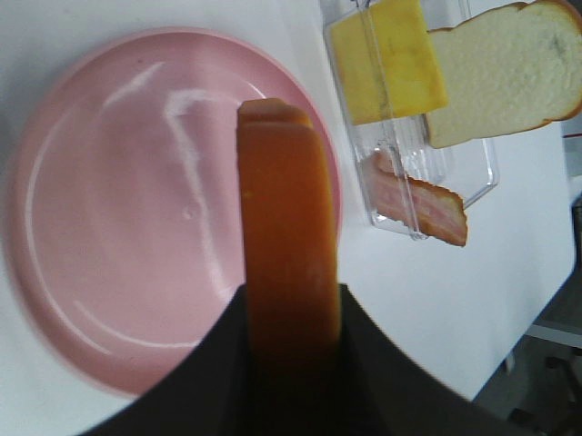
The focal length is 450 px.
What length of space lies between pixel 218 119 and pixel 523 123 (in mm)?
252

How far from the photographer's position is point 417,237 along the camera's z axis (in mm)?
351

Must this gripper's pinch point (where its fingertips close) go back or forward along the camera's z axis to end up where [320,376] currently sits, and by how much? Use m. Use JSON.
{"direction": "back", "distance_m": 0.037}

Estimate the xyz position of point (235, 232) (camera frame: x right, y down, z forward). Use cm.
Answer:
(-3.6, 2.3, 30.0)

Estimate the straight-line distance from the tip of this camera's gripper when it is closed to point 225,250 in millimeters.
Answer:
180

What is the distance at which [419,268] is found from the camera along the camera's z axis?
0.442m

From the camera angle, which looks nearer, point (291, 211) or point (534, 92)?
point (291, 211)

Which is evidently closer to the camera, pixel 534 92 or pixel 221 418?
pixel 221 418

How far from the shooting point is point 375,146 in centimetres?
35.7

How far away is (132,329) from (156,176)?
0.290ft

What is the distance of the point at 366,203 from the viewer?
0.389 m

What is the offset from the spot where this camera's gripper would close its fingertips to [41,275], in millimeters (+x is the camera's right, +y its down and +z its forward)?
(-120, 6, 99)

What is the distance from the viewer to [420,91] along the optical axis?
309 millimetres

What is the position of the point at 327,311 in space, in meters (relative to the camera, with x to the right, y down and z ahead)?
(0.007, 0.021, 0.083)

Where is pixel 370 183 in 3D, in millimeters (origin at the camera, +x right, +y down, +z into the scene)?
(69, -13, 380)

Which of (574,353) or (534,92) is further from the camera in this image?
(574,353)

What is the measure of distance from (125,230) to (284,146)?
193 mm

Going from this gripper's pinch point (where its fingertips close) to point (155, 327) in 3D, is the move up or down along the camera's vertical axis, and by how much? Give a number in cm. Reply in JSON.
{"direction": "down", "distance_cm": 4.4}

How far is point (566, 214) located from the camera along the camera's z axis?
660 millimetres

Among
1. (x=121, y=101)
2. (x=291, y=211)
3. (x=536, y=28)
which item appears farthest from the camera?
(x=536, y=28)

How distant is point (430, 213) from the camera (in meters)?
0.332

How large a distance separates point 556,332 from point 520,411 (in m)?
0.682

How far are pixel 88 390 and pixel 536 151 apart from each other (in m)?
0.575

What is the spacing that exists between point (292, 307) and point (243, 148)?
0.032 m

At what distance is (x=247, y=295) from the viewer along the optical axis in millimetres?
82

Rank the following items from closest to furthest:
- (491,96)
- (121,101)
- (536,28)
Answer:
(121,101)
(536,28)
(491,96)

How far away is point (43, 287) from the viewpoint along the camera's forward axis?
0.220m
